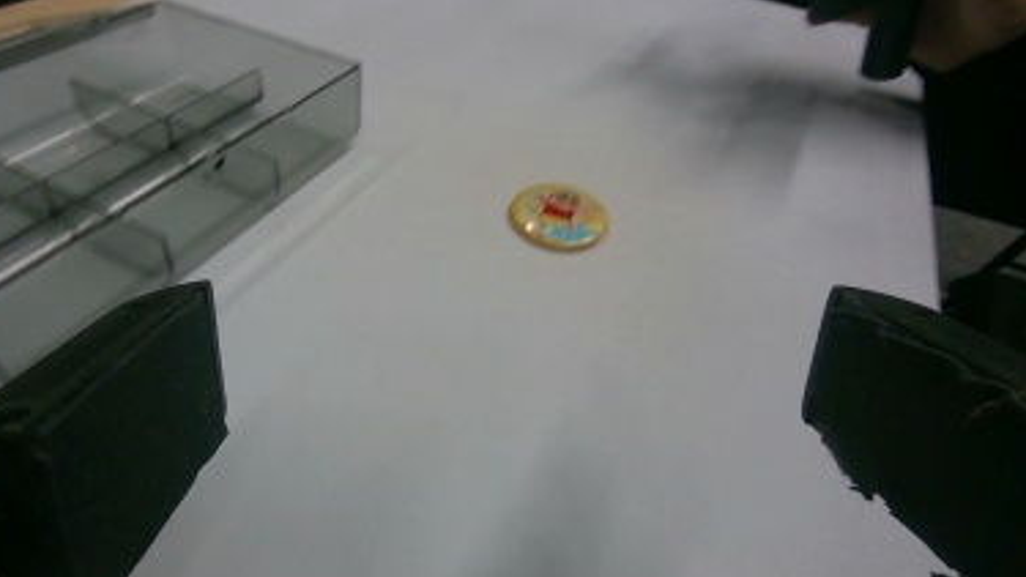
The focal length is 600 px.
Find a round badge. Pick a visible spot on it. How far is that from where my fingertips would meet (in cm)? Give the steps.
Where the fingertips would meet: pixel (507, 321), depth ≈ 11.4 cm
Round badge: pixel (559, 217), depth ≈ 26.7 cm
Ahead = object depth - fingertip depth = 26.7 - 11.4 = 15.3 cm
Right of the fingertips ≈ 3.6 cm
Down from the fingertips ≈ -3.7 cm
Total distance = √(ahead² + right² + down²) = √(15.3² + 3.6² + (-3.7)²) = 16.1 cm
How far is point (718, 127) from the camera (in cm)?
35.1
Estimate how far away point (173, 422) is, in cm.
7.4
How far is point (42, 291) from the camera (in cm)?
17.2
